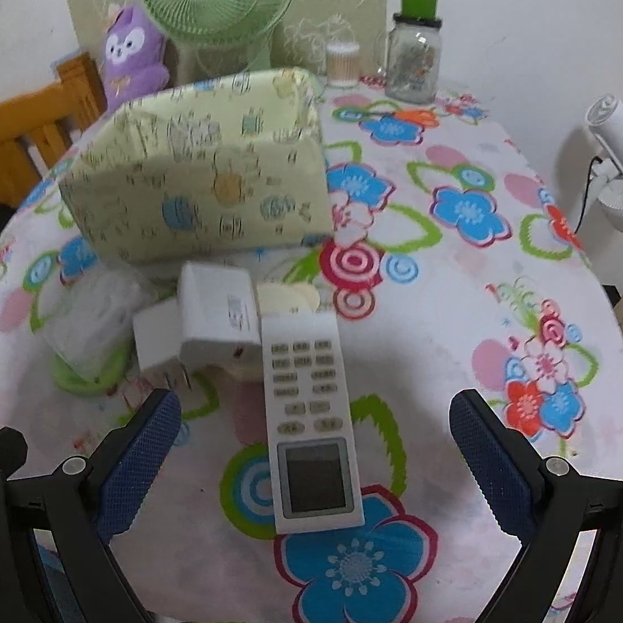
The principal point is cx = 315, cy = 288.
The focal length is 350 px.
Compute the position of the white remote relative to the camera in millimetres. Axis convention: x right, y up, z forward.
(0, -90, 154)
